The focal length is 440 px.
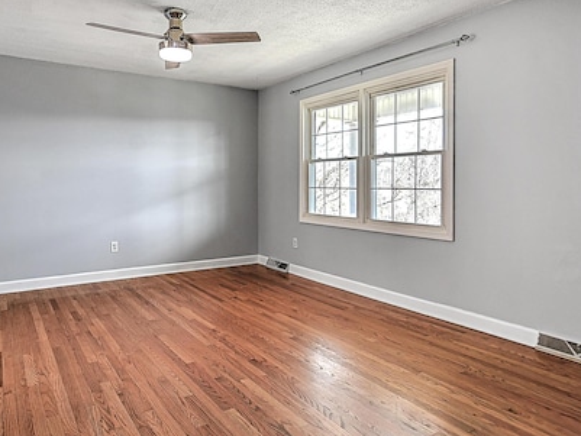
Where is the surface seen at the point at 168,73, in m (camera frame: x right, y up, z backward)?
(-1.55, 1.84, -5.30)

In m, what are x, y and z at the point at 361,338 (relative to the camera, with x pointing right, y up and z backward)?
(0.53, -0.91, -3.47)

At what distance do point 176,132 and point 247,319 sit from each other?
2904mm

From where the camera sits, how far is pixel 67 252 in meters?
4.90

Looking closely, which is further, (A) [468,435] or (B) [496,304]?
(B) [496,304]

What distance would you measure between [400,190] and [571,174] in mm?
1482

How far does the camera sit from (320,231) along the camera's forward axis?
532 cm

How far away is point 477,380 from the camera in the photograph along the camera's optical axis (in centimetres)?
280

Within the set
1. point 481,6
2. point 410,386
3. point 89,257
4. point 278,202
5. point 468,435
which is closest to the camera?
point 468,435

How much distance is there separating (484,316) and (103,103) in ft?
15.0

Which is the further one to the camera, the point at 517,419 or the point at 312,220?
the point at 312,220

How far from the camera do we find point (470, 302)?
377 cm

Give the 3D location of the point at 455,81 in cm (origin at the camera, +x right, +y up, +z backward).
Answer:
(138, 116, -375)

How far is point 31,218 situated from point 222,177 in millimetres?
2474

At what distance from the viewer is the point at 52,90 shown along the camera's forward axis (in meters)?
4.69

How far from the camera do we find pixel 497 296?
3591mm

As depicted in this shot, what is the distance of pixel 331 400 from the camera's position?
2.48 m

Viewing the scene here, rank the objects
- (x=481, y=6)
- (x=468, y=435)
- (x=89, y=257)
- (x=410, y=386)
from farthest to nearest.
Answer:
(x=89, y=257)
(x=481, y=6)
(x=410, y=386)
(x=468, y=435)

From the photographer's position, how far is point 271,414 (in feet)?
7.54

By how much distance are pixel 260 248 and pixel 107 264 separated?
2.17m

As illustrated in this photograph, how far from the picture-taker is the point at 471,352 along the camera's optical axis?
3236 millimetres

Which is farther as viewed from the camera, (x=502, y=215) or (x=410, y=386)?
(x=502, y=215)

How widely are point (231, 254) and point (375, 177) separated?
2.56 m
